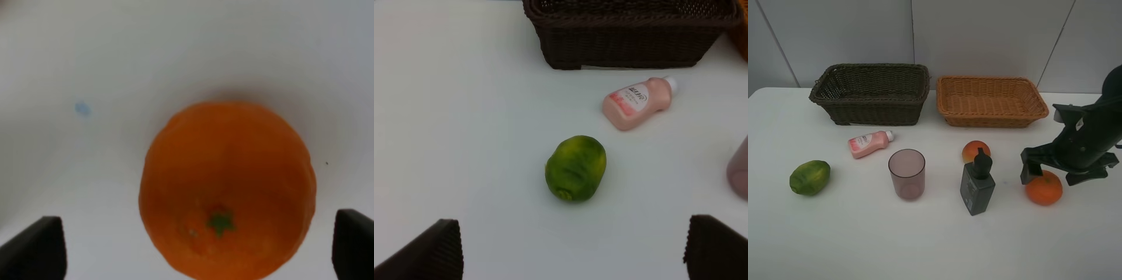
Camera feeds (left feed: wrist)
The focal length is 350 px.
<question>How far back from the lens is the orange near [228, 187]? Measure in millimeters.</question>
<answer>Around 132 mm.</answer>
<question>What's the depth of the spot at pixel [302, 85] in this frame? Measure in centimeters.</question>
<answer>Around 17.9 cm.</answer>
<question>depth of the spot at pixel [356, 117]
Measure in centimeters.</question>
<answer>Around 18.2 cm.</answer>
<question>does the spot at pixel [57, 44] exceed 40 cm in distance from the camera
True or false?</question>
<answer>False.</answer>
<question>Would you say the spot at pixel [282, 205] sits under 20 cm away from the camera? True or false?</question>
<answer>True.</answer>
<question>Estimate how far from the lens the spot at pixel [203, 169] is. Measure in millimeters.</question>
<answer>Around 135 mm.</answer>
